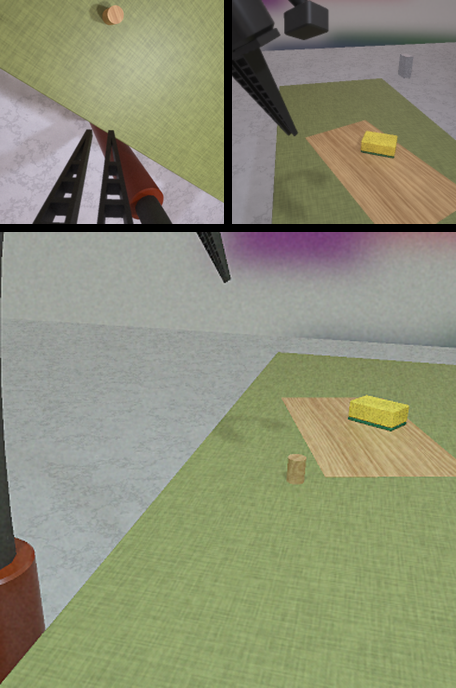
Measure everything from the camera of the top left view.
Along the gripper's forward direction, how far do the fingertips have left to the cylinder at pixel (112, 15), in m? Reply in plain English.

The forward offset of the cylinder at pixel (112, 15) from the gripper's fingertips along the approach axis is 0.241m.

